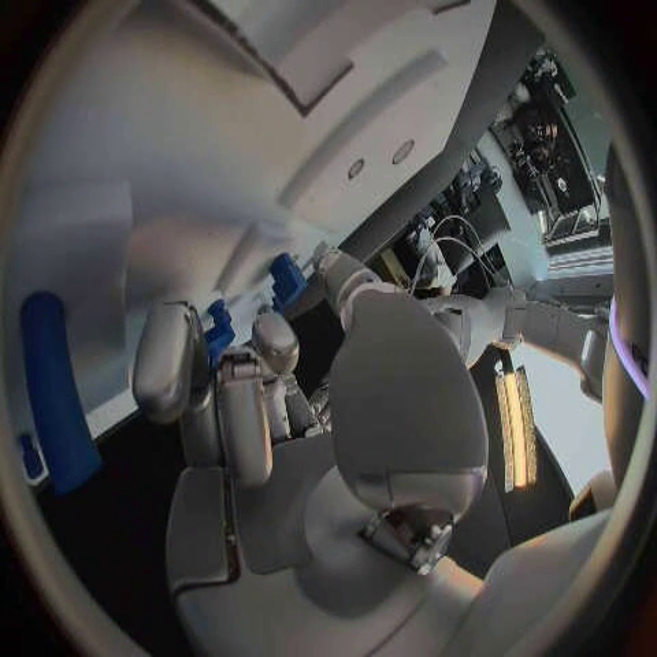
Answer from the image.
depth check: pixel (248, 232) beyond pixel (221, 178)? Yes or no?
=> yes
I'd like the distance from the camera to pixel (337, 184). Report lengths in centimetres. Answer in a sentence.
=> The distance between the camera and pixel (337, 184) comes out to 10.0 cm.
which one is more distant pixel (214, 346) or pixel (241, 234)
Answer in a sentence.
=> Checking pixel (214, 346) against pixel (241, 234), the farther from the camera turns out to be pixel (214, 346).
